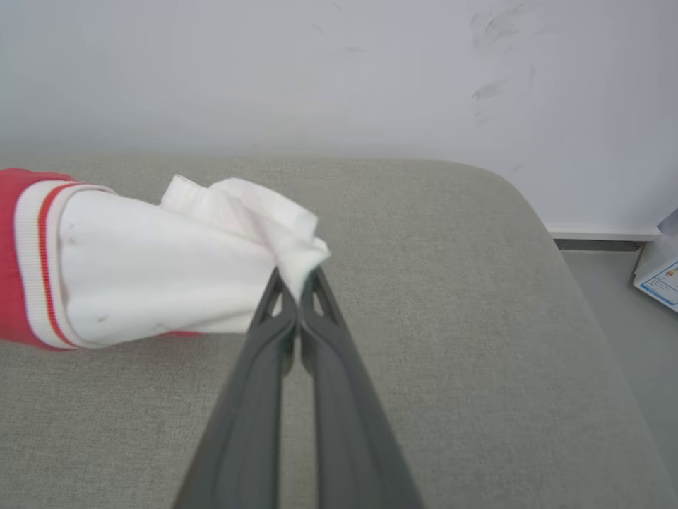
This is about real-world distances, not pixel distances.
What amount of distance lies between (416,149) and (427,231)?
0.283m

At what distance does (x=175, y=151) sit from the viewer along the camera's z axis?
55.1 cm

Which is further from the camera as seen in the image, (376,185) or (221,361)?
(376,185)

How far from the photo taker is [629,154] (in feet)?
2.100

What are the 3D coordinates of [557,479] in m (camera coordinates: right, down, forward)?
(0.142, 0.147, 0.237)

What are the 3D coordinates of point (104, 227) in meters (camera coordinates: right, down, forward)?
(-0.088, -0.010, 0.119)

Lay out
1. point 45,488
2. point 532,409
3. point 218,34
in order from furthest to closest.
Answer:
point 218,34, point 532,409, point 45,488

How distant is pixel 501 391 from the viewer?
0.267 m

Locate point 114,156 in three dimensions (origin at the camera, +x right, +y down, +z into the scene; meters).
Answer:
(-0.270, -0.118, 0.382)

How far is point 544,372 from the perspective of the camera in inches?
11.13

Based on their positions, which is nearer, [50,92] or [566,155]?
[50,92]

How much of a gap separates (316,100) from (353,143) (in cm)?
9.6

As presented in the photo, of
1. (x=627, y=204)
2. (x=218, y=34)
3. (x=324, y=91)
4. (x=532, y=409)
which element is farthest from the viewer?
(x=627, y=204)

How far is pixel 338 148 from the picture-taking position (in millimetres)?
576

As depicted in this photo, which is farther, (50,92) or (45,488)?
(50,92)

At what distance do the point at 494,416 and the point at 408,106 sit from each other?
1.422ft

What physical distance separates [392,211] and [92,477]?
32.6cm

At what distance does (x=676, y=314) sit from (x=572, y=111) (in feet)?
1.672

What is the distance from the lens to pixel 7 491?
17.7cm

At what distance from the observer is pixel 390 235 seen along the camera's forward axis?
1.132ft

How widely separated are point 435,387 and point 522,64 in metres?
0.466

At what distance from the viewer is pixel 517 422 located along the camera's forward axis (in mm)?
255

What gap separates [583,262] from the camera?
0.815 m
